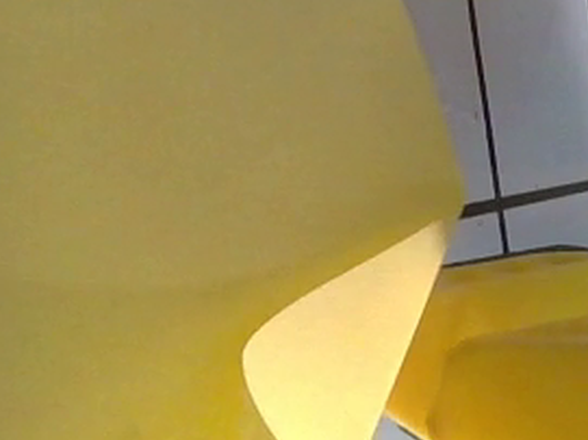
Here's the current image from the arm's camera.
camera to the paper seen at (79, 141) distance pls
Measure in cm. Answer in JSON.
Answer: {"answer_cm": 14.2}
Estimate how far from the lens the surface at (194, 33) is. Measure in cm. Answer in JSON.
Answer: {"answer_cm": 16.2}
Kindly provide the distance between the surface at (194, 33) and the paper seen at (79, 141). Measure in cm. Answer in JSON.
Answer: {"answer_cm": 3.4}
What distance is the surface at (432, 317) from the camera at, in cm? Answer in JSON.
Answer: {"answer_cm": 15.3}
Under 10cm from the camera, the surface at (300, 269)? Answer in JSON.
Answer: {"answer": false}
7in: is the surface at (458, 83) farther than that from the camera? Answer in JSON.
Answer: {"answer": true}
